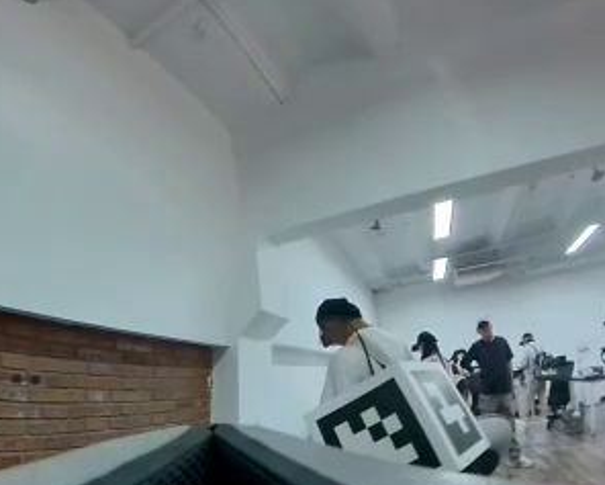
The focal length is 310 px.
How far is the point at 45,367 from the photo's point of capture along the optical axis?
81.0cm

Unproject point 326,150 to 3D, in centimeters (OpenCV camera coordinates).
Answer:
(16.4, -60.1, 205.5)

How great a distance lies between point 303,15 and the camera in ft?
6.056

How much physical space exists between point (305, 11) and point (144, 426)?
2.580m

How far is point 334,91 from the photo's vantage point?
2.164 metres

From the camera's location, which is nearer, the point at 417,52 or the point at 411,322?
the point at 417,52

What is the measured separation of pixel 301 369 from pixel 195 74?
2.640 m

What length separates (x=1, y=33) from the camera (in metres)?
0.750

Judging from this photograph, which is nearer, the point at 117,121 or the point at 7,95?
the point at 7,95

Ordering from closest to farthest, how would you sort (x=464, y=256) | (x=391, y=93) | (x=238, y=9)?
1. (x=238, y=9)
2. (x=391, y=93)
3. (x=464, y=256)

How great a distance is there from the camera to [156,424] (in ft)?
4.037

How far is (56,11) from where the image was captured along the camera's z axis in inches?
40.26

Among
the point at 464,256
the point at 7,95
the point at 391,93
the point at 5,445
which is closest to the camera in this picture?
the point at 5,445

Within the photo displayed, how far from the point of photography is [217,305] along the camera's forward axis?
67.78 inches

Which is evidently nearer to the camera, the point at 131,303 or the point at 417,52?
the point at 131,303

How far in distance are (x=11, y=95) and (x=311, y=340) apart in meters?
2.920

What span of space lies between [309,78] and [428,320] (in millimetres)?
4870

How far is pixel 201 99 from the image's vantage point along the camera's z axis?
2.073 meters

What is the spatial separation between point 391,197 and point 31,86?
1.843 meters

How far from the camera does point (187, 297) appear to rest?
1.492 m

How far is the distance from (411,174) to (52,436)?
2.153 meters

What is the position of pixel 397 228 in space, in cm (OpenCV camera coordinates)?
(125.4, -19.7, 419.1)

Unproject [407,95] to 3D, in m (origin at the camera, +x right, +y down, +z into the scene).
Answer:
(0.693, -0.930, 1.948)
